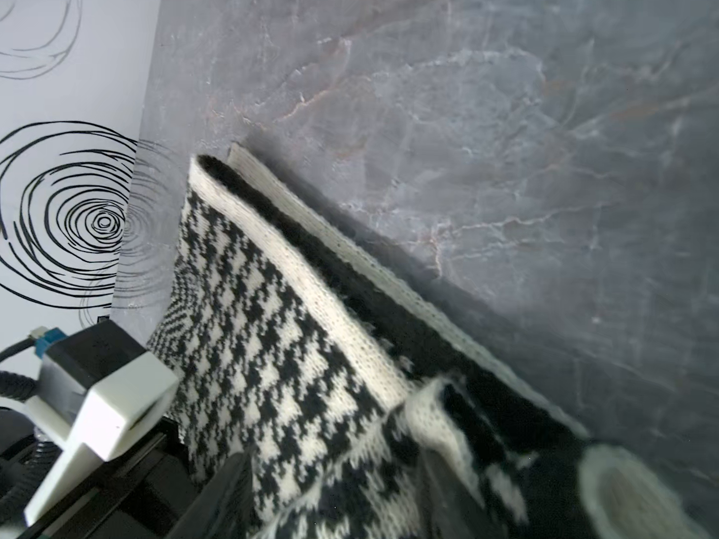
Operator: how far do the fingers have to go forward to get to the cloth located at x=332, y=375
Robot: 0.045m.
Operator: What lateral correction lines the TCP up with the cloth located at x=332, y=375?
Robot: 0.002m to the left.
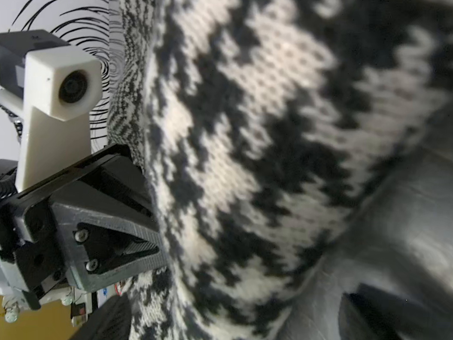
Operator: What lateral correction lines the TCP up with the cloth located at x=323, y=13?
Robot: 0.014m to the right.
